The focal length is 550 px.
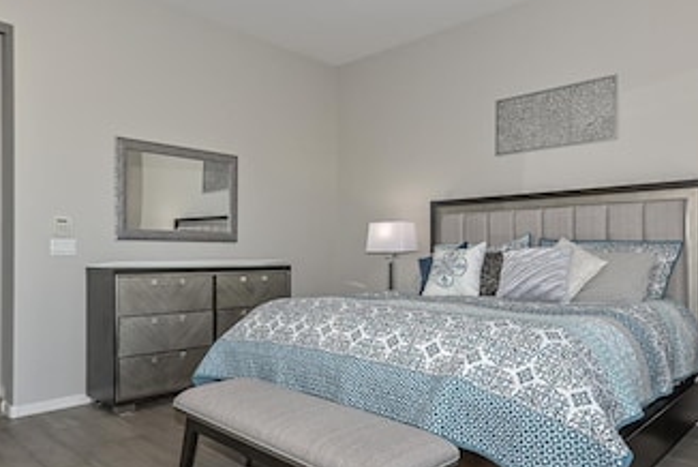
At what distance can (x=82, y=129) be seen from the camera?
12.6ft

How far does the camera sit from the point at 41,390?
356cm

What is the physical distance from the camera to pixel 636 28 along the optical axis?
372 cm

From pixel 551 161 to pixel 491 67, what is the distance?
951 millimetres

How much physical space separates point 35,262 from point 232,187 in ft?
5.56

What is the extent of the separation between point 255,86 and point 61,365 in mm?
2826

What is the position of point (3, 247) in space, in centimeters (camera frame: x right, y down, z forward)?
(-237, 10, 369)

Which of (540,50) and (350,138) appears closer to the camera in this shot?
(540,50)

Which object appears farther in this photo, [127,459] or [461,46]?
[461,46]

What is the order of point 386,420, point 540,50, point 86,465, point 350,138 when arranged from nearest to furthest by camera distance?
point 386,420 < point 86,465 < point 540,50 < point 350,138

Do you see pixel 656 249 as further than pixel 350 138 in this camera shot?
No

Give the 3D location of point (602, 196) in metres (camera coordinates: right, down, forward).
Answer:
(1.72, -0.25, 3.75)

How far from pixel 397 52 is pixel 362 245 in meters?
1.86

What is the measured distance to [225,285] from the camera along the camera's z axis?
4.11 m

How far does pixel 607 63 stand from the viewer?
152 inches

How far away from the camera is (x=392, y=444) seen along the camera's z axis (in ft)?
5.56

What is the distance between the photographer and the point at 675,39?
356 centimetres

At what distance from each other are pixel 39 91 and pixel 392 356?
3.03 m

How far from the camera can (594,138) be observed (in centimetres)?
388

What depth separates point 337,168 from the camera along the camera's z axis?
5725 mm

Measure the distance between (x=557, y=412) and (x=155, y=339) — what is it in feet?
9.24

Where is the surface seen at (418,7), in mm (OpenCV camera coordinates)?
(544, -1768, 4376)

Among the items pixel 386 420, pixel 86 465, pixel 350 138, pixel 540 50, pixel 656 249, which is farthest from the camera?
pixel 350 138
